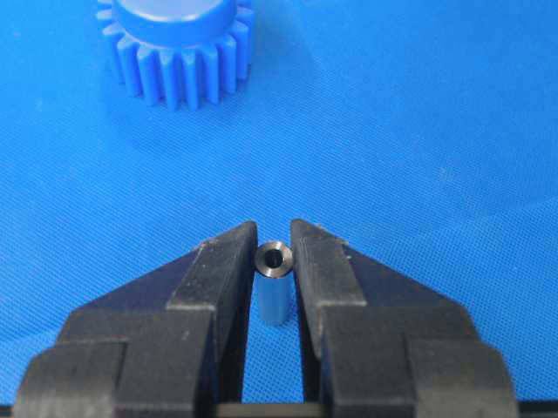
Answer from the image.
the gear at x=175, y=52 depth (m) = 0.224
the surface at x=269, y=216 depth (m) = 0.225
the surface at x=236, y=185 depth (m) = 0.230
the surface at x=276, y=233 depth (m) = 0.221
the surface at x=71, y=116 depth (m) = 0.241
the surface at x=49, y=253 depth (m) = 0.210
